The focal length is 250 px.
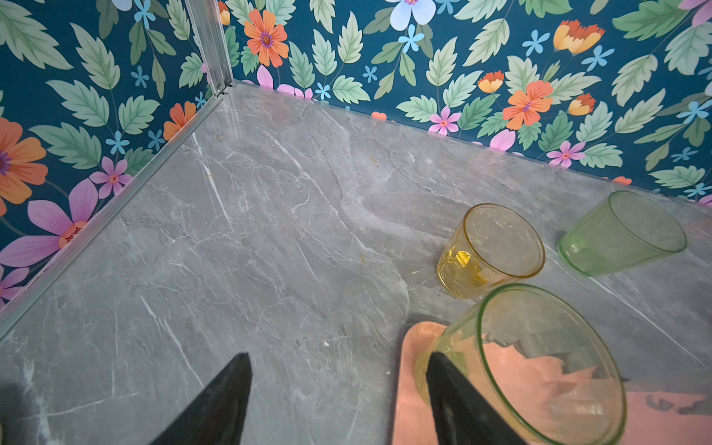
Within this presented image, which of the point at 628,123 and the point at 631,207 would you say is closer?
the point at 631,207

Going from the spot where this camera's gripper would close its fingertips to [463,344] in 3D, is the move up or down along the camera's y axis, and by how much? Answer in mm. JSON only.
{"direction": "down", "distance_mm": 19}

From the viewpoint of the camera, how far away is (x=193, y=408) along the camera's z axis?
0.222 feet

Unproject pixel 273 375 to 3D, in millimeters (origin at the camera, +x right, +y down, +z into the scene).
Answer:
(-68, 139, 247)

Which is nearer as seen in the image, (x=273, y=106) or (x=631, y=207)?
(x=631, y=207)

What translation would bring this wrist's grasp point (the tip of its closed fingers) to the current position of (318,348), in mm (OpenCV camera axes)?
(-24, 72, 171)

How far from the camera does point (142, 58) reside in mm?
387

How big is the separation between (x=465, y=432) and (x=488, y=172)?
46.9 centimetres

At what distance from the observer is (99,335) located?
249 millimetres

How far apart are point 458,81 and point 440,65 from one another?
43 millimetres

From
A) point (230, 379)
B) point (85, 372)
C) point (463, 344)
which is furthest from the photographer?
point (85, 372)

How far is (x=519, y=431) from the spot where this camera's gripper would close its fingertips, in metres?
0.112

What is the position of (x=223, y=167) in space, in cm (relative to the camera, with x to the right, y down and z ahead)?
(-18.3, -8.4, 38.7)

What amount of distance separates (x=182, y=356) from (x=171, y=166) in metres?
0.260

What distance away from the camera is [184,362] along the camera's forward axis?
0.804ft

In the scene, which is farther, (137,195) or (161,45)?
(161,45)

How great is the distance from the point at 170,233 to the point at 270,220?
0.407ft

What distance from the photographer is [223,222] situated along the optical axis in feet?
1.097

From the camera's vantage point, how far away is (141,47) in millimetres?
381

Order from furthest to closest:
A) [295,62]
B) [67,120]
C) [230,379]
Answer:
[295,62] → [67,120] → [230,379]

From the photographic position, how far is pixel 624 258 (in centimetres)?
29.9

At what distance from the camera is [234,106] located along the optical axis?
0.468 m

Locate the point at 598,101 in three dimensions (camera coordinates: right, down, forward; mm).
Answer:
(435, -195, 421)

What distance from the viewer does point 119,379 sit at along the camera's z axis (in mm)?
232

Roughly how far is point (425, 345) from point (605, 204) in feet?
0.904

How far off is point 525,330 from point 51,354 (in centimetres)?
41.6

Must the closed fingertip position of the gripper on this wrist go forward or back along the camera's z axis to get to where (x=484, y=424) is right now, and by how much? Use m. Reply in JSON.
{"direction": "back", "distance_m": 0.033}
